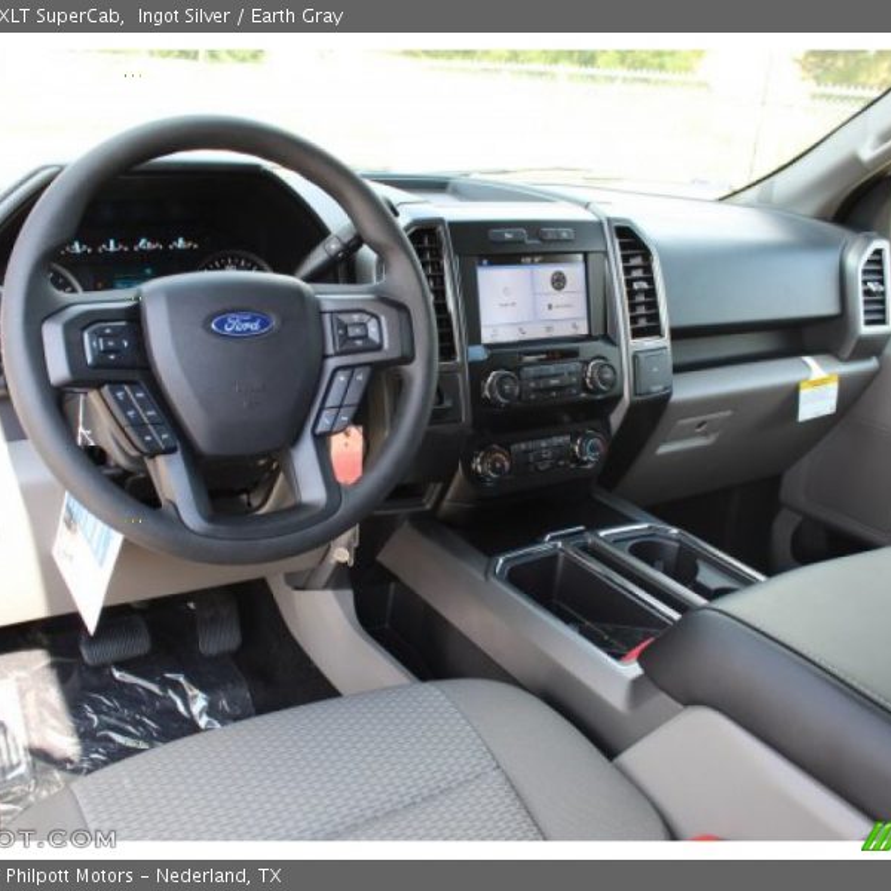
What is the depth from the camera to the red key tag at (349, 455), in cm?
161.0
